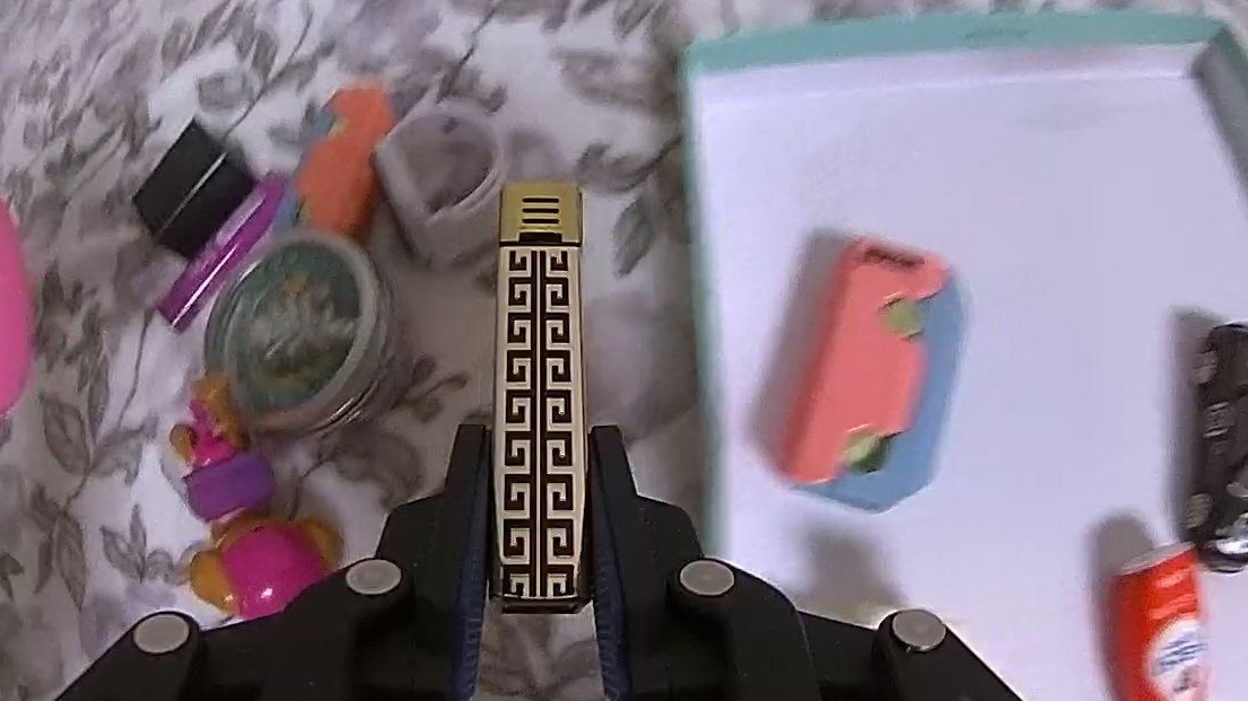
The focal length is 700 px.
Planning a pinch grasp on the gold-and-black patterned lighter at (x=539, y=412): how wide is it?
0.014 meters
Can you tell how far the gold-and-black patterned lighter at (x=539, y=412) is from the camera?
0.111 meters
